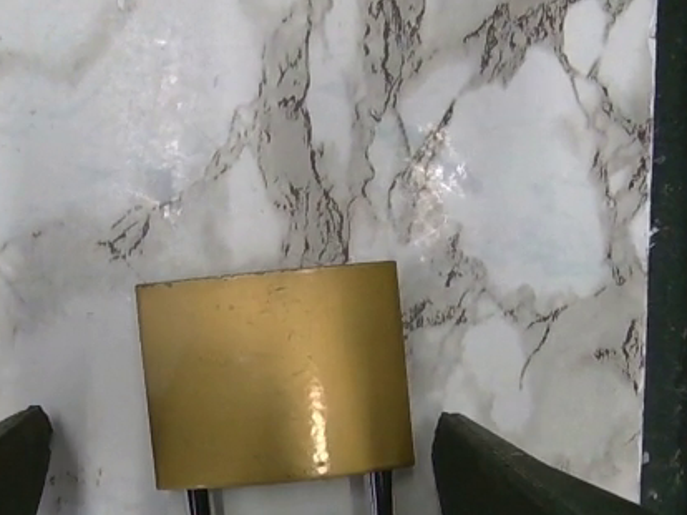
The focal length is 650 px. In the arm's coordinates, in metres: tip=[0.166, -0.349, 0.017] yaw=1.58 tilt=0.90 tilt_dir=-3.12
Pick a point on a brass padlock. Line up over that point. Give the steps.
Brass padlock: pixel (276, 371)
Going straight down, the gripper lands at: (240, 432)
Offset right in the picture ≈ 0.008 m
Offset up in the picture ≈ 0.014 m
Picture right, in the arm's axes = (cos(yaw), sin(yaw)) = (cos(1.58), sin(1.58)) = (-0.009, 1.000)
Picture up, in the arm's axes = (-sin(yaw), cos(yaw)) = (-1.000, -0.009)
Move = offset right * picture right + offset up * picture up = 0.008 * (-0.009, 1.000) + 0.014 * (-1.000, -0.009) = (-0.014, 0.008) m
Target = tip + move = (0.166, -0.349) + (-0.014, 0.008) = (0.152, -0.341) m
Distance to move = sqrt((-0.014)^2 + 0.008^2) = 0.016 m
Lined up before the move (within 0.02 m)? 0.016 < 0.02, so yes
